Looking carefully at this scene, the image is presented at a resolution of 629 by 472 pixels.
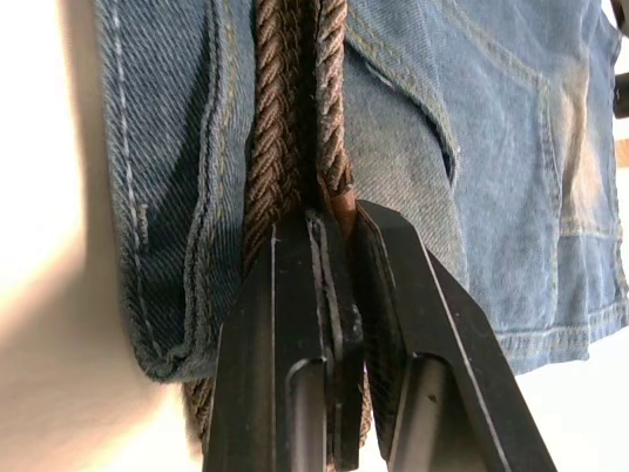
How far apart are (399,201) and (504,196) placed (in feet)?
0.351

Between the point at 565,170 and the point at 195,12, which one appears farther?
the point at 565,170

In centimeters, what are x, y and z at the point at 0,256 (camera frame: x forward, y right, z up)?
(7.5, -5.2, -0.3)

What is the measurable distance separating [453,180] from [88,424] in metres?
0.132

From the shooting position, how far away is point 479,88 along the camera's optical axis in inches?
7.96

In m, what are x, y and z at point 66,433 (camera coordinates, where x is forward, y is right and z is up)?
(0.083, -0.045, -0.036)

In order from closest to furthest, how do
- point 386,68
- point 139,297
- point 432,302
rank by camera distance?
point 432,302 < point 139,297 < point 386,68

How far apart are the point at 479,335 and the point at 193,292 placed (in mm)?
53

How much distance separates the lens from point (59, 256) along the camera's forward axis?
81mm

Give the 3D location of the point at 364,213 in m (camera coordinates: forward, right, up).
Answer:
(0.086, 0.009, 0.004)

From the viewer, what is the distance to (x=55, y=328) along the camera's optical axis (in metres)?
0.082

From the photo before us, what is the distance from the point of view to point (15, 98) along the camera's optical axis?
7.7 centimetres

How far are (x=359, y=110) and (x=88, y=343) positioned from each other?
0.292ft

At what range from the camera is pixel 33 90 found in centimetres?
7.9

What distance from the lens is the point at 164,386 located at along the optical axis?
0.096 meters

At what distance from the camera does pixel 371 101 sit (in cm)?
13.3

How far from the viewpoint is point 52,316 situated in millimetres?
81

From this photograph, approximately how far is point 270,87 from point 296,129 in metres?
0.010

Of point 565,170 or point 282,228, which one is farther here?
point 565,170

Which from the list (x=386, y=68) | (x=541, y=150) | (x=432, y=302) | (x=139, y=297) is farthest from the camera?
(x=541, y=150)

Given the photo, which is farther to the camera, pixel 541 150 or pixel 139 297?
pixel 541 150

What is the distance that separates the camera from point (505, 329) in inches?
8.34

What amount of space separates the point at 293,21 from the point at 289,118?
0.021 m
